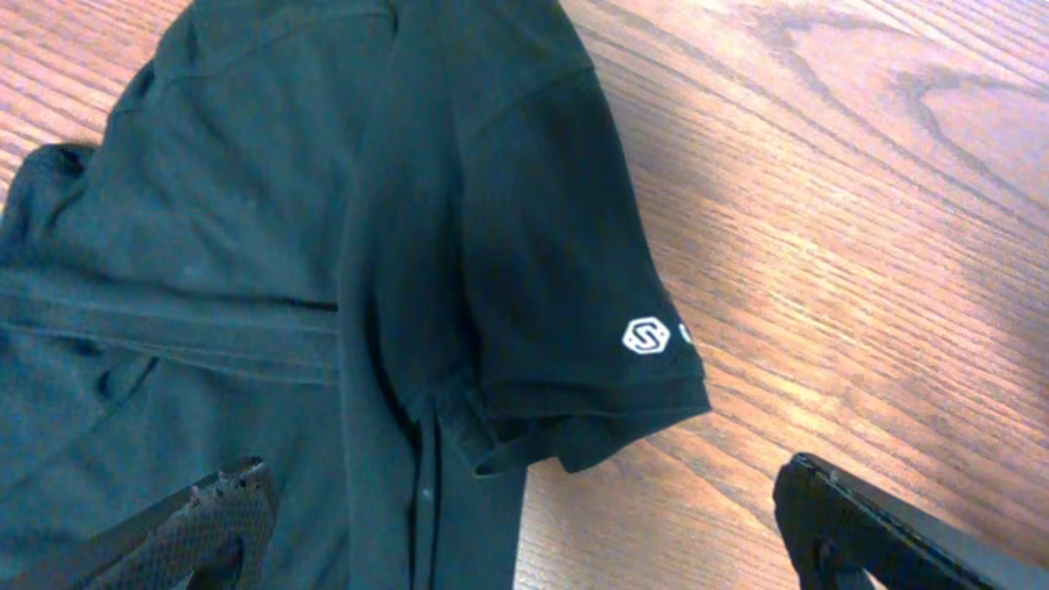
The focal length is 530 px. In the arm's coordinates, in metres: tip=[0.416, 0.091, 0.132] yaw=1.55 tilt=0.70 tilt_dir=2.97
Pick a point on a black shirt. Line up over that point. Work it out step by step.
Black shirt: at (297, 246)
Spot straight below the gripper: (486, 449)
Offset right in the picture ≈ -0.083 m
Offset up in the picture ≈ 0.082 m
Picture right, in the arm's axes = (cos(yaw), sin(yaw)) = (cos(1.55), sin(1.55)) = (0.021, 1.000)
Picture up, in the arm's axes = (-sin(yaw), cos(yaw)) = (-1.000, 0.021)
Move = offset right * picture right + offset up * picture up = -0.083 * (0.021, 1.000) + 0.082 * (-1.000, 0.021) = (-0.084, -0.081) m
Target = tip + move = (0.416, 0.091) + (-0.084, -0.081) = (0.332, 0.010) m
Distance to move = sqrt((-0.084)^2 + (-0.081)^2) = 0.117 m
Already lined up (within 0.02 m)? 0.117 >= 0.02, so no
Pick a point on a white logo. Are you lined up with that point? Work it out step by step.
White logo: at (648, 338)
Spot straight below the gripper: (486, 449)
Offset right in the picture ≈ 0.068 m
Offset up in the picture ≈ 0.046 m
Picture right, in the arm's axes = (cos(yaw), sin(yaw)) = (cos(1.55), sin(1.55)) = (0.021, 1.000)
Picture up, in the arm's axes = (-sin(yaw), cos(yaw)) = (-1.000, 0.021)
Move = offset right * picture right + offset up * picture up = 0.068 * (0.021, 1.000) + 0.046 * (-1.000, 0.021) = (-0.045, 0.069) m
Target = tip + move = (0.416, 0.091) + (-0.045, 0.069) = (0.371, 0.160) m
Distance to move = sqrt((-0.045)^2 + 0.069^2) = 0.082 m
Lined up (within 0.02 m)? 0.082 >= 0.02, so no
